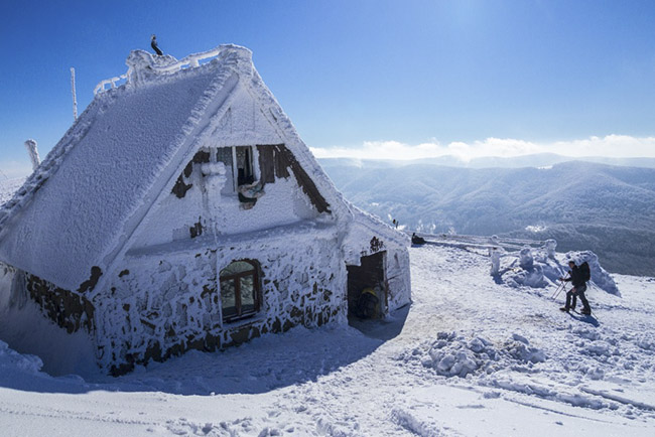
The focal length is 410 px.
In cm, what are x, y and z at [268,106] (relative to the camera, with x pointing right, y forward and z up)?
(-134, 942, 255)

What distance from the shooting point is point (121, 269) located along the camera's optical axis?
7855 millimetres

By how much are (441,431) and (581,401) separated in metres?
2.80

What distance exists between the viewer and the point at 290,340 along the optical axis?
1002cm

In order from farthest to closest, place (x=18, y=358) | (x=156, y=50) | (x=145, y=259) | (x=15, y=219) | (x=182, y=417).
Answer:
(x=156, y=50) → (x=15, y=219) → (x=145, y=259) → (x=18, y=358) → (x=182, y=417)

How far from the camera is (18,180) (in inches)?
989

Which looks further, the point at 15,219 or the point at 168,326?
the point at 15,219

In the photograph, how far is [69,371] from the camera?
7730 millimetres

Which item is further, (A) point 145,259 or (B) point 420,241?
(B) point 420,241

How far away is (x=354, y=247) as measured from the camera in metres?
12.0

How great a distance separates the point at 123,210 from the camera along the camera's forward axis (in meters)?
7.61

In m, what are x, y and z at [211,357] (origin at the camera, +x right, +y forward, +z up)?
(-2.44, 8.67, -2.92)

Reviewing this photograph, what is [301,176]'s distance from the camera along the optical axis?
10555mm

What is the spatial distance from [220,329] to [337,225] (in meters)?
3.97

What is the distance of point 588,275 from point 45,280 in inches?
584

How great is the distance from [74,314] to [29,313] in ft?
8.59

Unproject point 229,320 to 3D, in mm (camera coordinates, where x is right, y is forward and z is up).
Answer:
(-2311, 9750, -2406)

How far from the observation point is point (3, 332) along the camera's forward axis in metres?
9.98

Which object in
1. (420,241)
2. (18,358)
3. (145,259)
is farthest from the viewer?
(420,241)

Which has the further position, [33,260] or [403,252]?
[403,252]

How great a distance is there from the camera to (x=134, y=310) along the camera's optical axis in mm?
8141

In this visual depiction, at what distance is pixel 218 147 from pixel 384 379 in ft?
19.6

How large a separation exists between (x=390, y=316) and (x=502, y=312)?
3450mm
